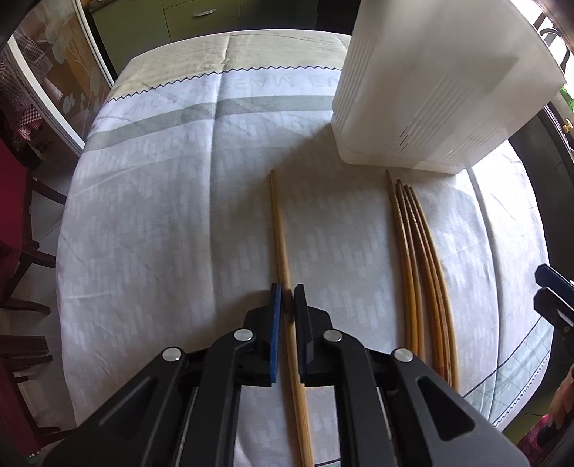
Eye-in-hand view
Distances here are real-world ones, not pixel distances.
The vector from the spot at x=445, y=327 to the spot at x=223, y=93 has a length of ten inches.
Along the camera's viewing axis, the spot at x=395, y=149 is five inches out.
The camera's distance to the spot at x=223, y=93 comes out to seven inches.
The image puts the spot at x=445, y=327 at a depth of five inches.
The depth of the spot at x=307, y=47 is eight inches.
Seen from the camera, the spot at x=453, y=296 lies at a depth of five inches.
